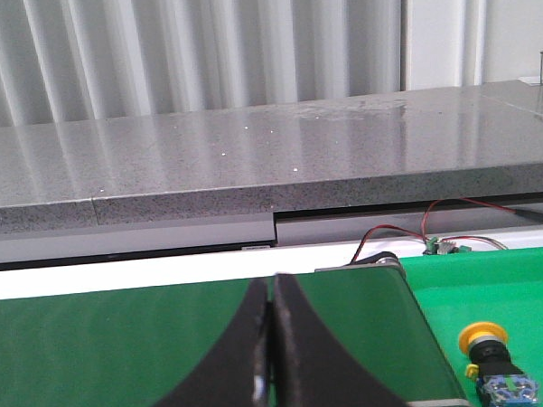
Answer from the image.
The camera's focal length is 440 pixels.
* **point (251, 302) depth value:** 3.8 inches.
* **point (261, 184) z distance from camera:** 21.7 inches.
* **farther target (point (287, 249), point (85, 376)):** Point (287, 249).
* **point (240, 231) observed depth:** 23.4 inches.
